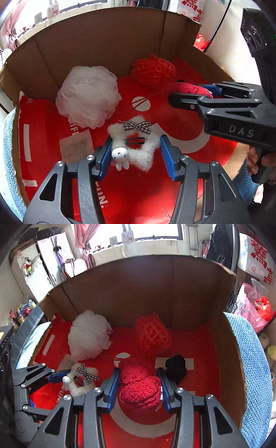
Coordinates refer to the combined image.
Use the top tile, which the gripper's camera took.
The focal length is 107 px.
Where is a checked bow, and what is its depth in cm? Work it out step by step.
Location: (137, 125)
Edges: (122, 125), (149, 127)
Span in pixels = sqrt((149 - 122)^2 + (127 - 125)^2) = 27 px
True span ≈ 3.0 cm
Depth = focal length * true span / span in pixels = 107 * 3.0 / 27 = 11.9 cm
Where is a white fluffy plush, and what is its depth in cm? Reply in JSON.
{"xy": [136, 146], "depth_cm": 10.5}
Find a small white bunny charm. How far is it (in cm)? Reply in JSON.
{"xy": [120, 155], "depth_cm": 8.8}
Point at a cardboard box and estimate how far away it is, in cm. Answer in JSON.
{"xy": [103, 34], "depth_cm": 11.9}
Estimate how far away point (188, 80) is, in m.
0.222
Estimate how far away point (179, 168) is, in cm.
6.8
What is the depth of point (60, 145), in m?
0.120
